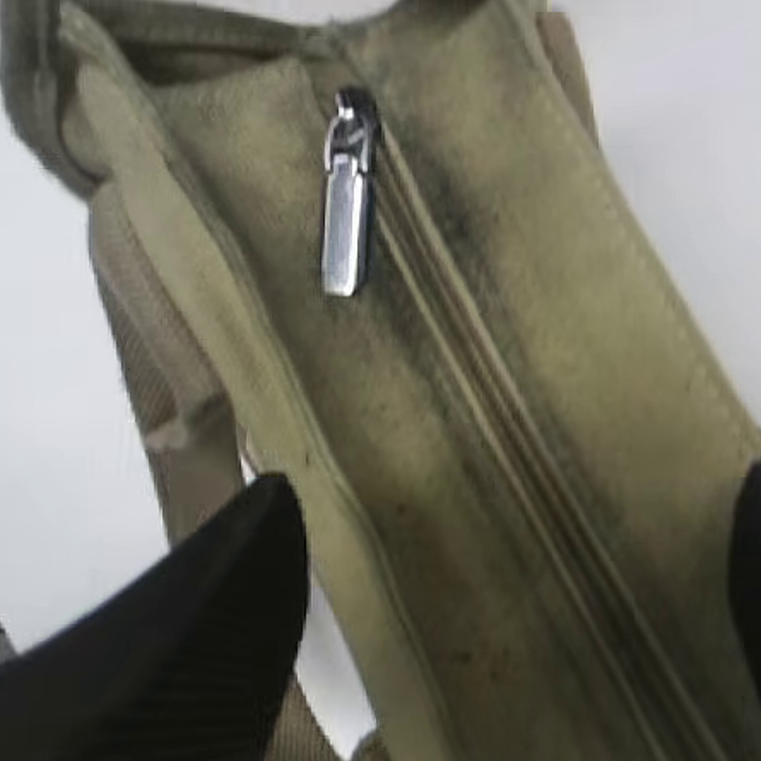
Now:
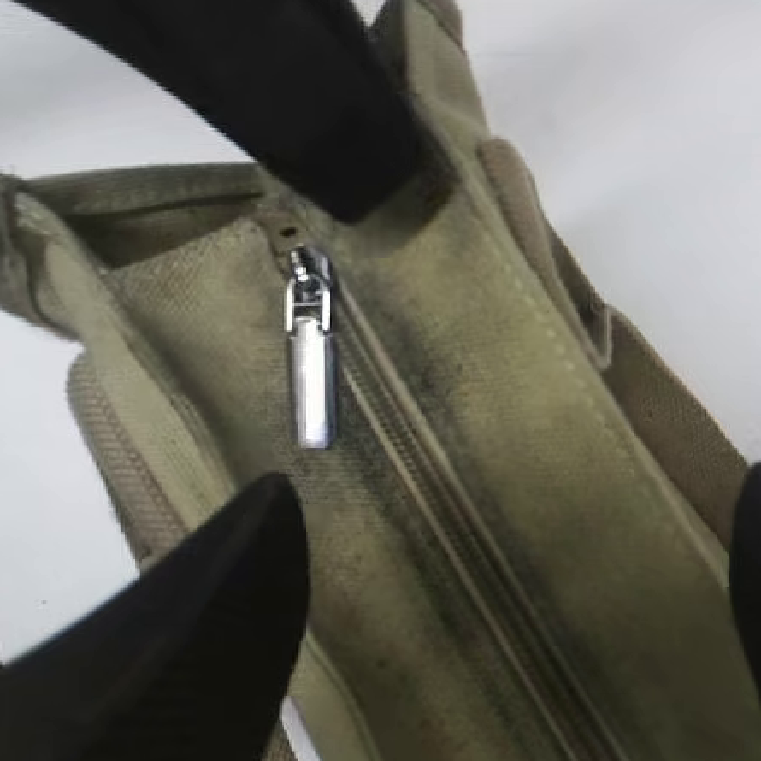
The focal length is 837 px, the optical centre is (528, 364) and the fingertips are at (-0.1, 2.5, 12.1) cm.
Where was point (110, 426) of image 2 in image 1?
[134, 257]
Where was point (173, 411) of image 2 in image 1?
[208, 237]
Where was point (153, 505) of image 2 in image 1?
[175, 338]
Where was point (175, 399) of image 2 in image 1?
[212, 224]
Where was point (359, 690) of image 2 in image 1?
[381, 525]
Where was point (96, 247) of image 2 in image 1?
[138, 65]
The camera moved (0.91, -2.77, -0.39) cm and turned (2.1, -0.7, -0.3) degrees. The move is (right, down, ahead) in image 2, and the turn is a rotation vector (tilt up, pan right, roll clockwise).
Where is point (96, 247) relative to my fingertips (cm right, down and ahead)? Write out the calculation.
Same point in image 1: (138, 65)
Lens distortion: small
With the camera's turn undone = (138, 65) rotated by (-2.1, 0.7, 0.3) degrees = (157, 99)
Disparity in y = 99 - 247 = -148 px
Pixels from centre = 99 - 364 = -265 px
Depth = (focal length × move down - pixels from centre × move ahead) / disparity = (837 × (-2.77) - (-265) × (-0.39)) / (-148) = (-2318.49 - 103.35) / (-148) = -2421.84 / (-148) = 16.4 cm
Right of the camera = (x - centre x) × depth / focal length = (96 - 528) × 16.4 / 837 = -8.5 cm
Down from the camera = (y - centre y) × depth / focal length = (247 - 364) × 16.4 / 837 = -2.3 cm
Offset = (right, down, depth) - fingertips = (-8.5, -2.3, 16.4) - (-0.1, 2.5, 12.1) = (-8.4, -4.8, 4.3) cm
Between the fingers? no
